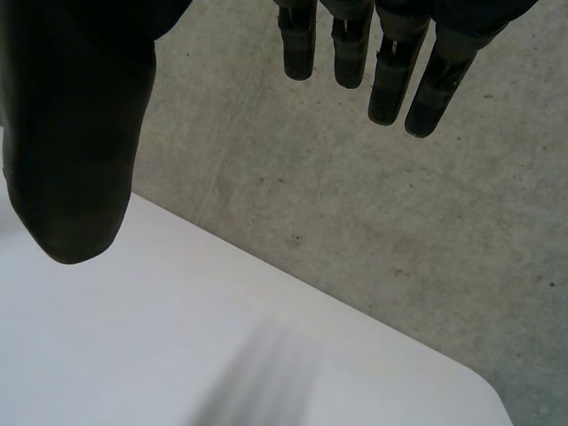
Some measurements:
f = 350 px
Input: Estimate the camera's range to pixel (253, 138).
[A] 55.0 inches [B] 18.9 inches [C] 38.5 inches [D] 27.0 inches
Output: [D]
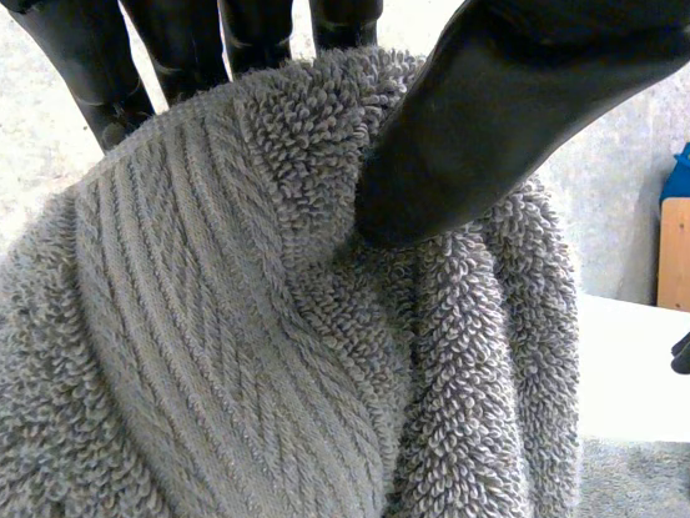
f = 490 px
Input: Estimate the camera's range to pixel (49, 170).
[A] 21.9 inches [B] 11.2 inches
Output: [A]
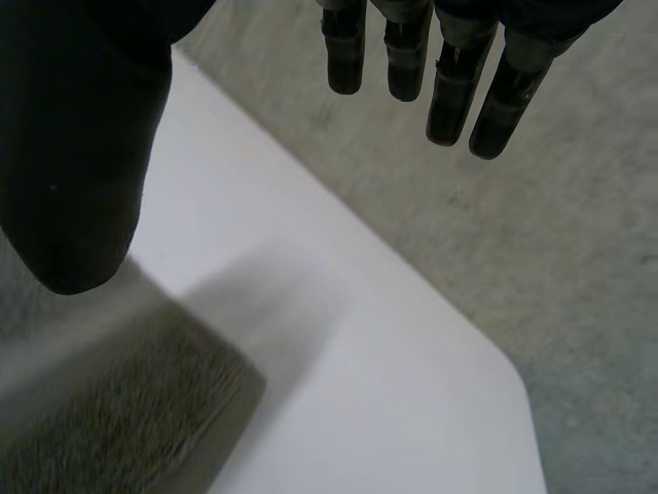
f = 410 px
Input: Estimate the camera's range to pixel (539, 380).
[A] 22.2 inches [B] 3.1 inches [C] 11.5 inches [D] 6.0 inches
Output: [A]
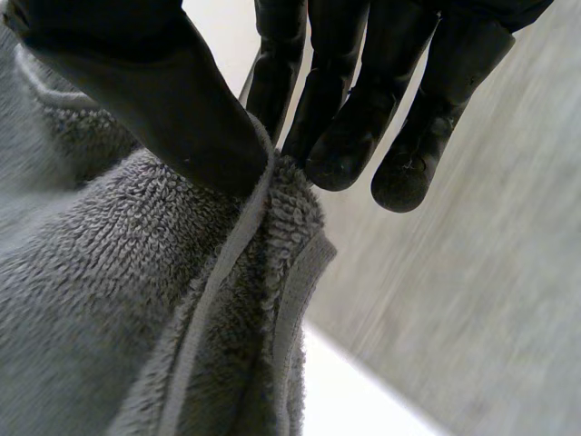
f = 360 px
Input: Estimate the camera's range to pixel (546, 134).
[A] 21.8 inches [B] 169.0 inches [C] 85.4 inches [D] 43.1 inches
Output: [A]
